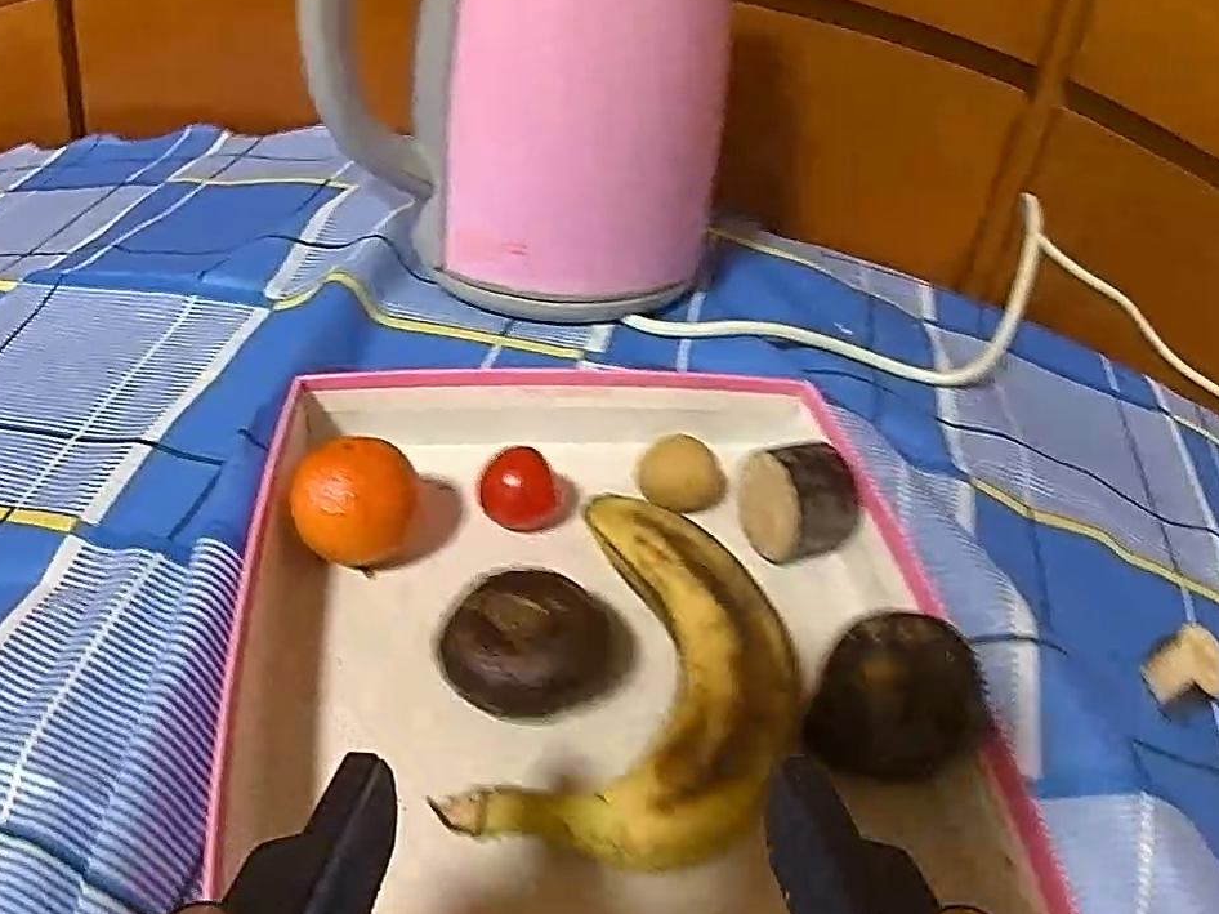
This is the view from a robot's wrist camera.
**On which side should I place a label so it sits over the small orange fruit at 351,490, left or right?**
Left.

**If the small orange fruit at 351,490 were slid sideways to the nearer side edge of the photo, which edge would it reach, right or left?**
Left.

